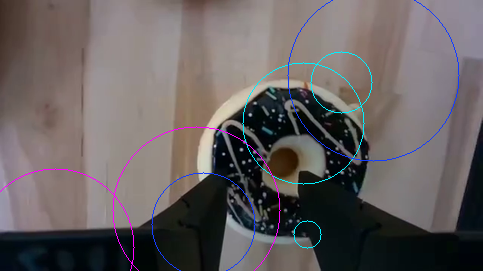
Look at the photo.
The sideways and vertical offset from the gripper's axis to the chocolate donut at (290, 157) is 0.015m right and 0.001m up.
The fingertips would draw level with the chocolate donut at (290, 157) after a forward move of 0.023m.
